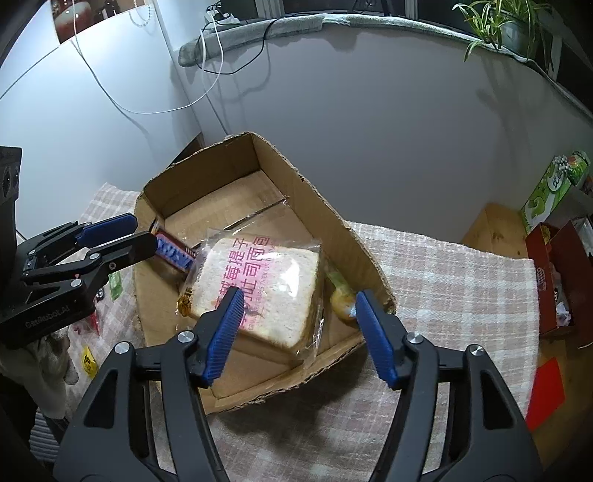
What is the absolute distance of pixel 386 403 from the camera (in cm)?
13.5

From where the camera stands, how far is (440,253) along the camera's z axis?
20.0 cm

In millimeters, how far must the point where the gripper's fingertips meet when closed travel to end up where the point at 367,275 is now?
55

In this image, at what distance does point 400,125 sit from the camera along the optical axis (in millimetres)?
461

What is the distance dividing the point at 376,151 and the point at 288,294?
51.3 centimetres

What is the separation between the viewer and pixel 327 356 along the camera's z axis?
14.8 cm

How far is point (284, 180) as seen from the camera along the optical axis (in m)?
0.237

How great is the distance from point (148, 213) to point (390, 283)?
0.911 ft

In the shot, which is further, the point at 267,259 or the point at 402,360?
the point at 267,259

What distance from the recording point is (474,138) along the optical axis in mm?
393

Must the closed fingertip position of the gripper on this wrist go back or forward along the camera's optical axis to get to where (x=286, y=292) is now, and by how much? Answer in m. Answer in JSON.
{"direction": "forward", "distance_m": 0.031}

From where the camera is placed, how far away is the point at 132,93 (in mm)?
389

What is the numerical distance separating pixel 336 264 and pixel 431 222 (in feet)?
2.066

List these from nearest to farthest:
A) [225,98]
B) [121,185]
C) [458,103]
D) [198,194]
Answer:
[198,194] → [458,103] → [121,185] → [225,98]

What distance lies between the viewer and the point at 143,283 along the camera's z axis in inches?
6.47

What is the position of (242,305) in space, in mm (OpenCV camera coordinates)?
(-30, 38, 117)

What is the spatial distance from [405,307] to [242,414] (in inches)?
6.68

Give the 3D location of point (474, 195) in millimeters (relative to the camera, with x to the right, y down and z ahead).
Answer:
(518, -113, 516)

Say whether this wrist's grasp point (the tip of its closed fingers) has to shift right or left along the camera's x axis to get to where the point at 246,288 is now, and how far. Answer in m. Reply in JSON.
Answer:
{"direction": "left", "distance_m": 0.039}

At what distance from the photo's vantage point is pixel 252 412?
0.473 feet

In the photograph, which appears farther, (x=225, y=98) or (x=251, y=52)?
(x=225, y=98)

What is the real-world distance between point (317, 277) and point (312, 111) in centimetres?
49.1

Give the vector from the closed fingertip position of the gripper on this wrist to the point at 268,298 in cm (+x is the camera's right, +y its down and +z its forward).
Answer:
(-2.2, 1.0, 2.9)

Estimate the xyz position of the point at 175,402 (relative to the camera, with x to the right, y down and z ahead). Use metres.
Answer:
(-0.035, 0.047, 0.044)

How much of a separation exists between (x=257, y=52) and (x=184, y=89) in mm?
295

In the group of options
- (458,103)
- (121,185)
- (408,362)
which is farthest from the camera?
(121,185)

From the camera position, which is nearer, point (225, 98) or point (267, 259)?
point (267, 259)
